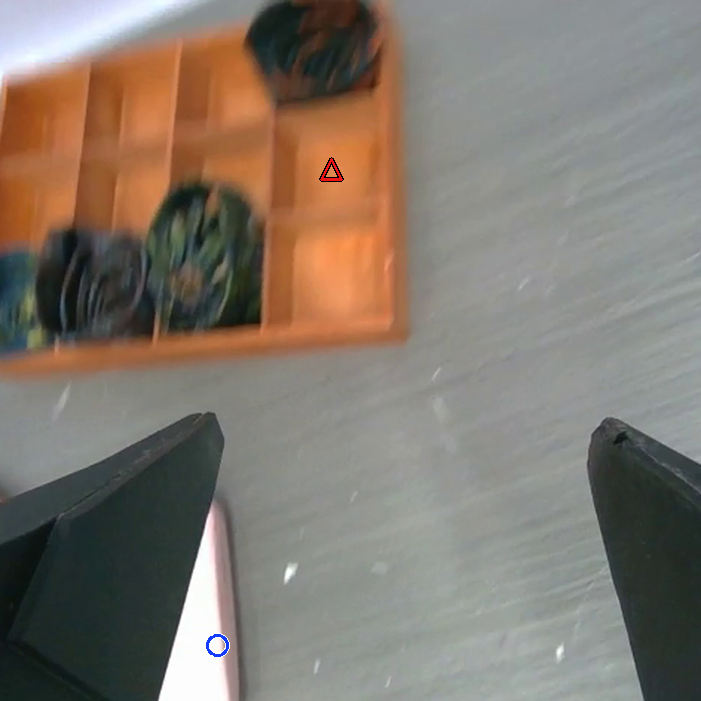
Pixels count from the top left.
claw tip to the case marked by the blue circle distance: 34cm
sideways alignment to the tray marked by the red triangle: Left 6cm
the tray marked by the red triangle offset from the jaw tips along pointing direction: 35cm
